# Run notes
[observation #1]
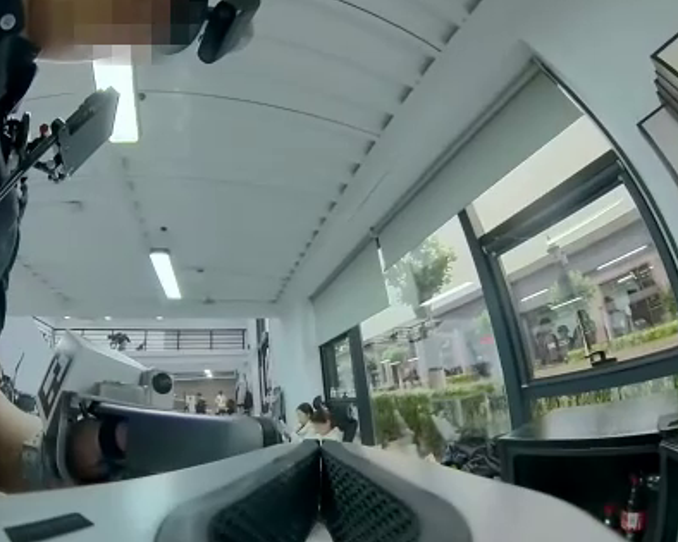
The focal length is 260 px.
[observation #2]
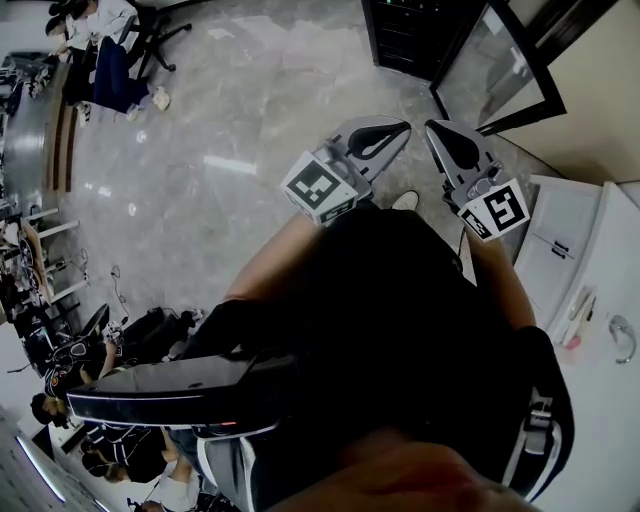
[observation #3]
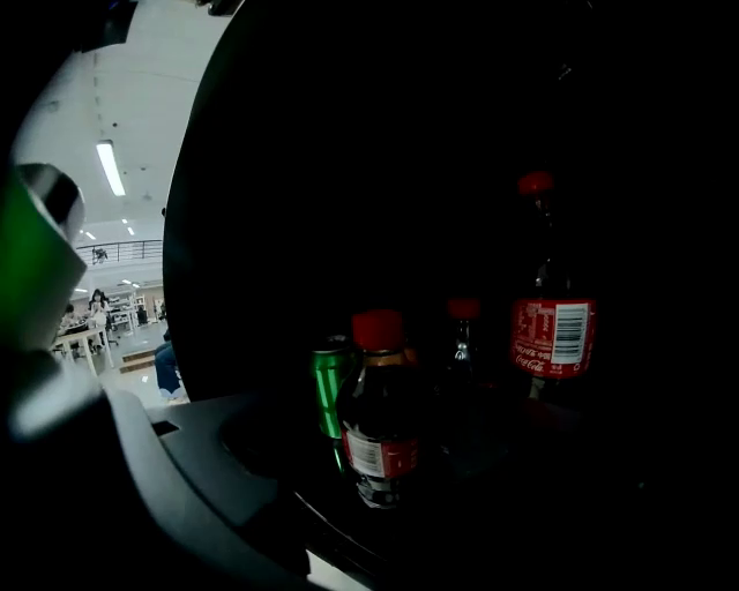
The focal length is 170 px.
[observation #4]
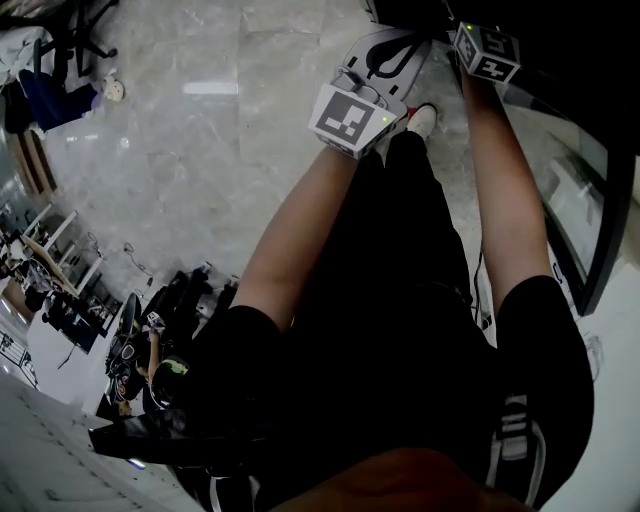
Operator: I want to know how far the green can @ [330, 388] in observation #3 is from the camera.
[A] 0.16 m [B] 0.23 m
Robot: [A]
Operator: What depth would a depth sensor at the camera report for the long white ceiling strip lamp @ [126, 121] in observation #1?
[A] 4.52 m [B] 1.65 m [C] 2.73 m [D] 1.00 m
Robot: [D]
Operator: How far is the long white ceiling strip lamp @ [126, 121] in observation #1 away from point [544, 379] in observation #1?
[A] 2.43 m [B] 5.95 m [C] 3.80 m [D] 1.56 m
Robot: [A]
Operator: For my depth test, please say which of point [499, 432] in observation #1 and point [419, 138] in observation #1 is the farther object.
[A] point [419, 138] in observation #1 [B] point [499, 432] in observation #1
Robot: [A]
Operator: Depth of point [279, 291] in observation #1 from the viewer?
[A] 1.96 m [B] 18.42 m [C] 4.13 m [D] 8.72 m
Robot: [C]
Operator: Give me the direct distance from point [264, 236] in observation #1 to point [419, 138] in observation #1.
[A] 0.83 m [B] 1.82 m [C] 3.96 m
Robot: [B]
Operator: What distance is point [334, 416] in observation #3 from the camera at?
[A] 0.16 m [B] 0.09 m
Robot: [A]
